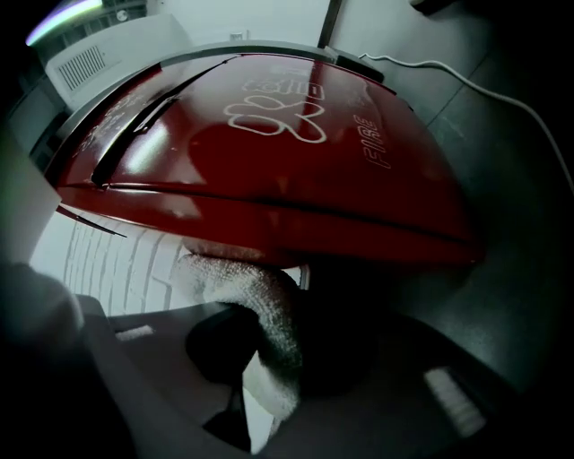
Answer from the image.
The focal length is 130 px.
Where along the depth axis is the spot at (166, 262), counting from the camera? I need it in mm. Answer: 236
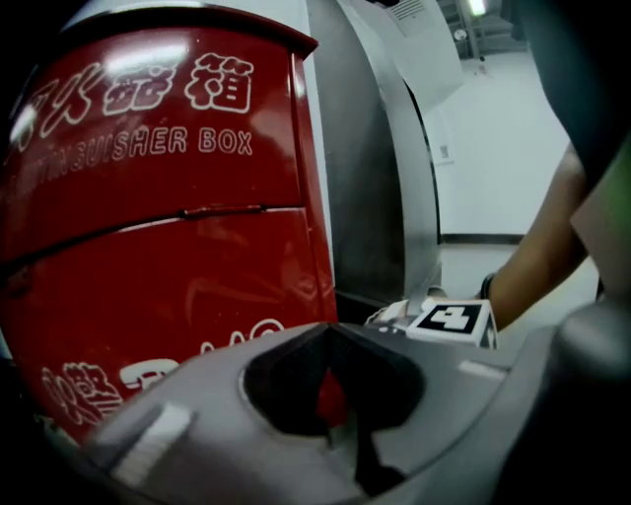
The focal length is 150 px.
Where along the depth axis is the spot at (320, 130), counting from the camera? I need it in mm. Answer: 366
